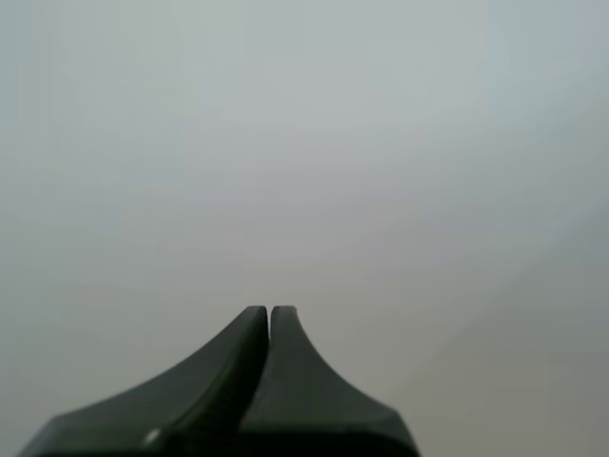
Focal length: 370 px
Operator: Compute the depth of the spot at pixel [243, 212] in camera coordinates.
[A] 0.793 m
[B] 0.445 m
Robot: B
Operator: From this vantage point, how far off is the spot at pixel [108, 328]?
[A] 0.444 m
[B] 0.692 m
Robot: A
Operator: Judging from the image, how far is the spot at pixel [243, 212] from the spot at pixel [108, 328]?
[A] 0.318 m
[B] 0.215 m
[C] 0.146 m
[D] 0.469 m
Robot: B
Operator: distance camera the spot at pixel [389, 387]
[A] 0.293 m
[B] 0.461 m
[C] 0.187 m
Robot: B
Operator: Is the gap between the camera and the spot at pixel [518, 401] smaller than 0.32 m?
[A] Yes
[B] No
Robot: B
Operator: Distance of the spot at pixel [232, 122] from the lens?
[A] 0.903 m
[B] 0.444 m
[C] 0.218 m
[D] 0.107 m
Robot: B
